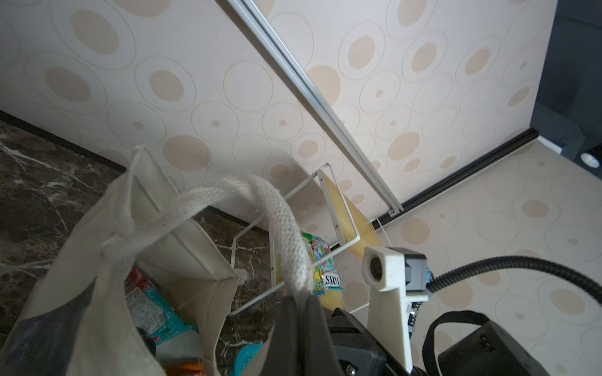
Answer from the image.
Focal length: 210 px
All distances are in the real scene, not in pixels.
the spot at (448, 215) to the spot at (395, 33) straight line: 0.68 m.
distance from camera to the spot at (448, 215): 0.82 m.
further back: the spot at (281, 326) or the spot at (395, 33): The spot at (395, 33).
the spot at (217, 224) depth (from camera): 0.61 m.
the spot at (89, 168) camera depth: 0.42 m.
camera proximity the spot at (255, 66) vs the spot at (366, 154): The spot at (255, 66).
